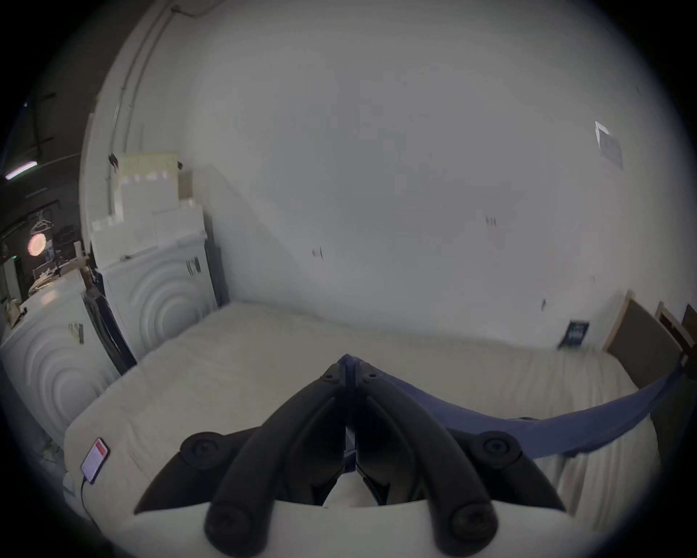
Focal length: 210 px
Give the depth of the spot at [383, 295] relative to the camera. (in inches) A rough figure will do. 32
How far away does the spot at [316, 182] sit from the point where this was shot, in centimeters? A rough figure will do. 73
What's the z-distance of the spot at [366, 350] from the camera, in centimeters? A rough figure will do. 65
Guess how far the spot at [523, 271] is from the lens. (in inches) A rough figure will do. 23
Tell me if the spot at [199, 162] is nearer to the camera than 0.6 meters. no
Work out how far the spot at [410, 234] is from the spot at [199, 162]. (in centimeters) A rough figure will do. 122
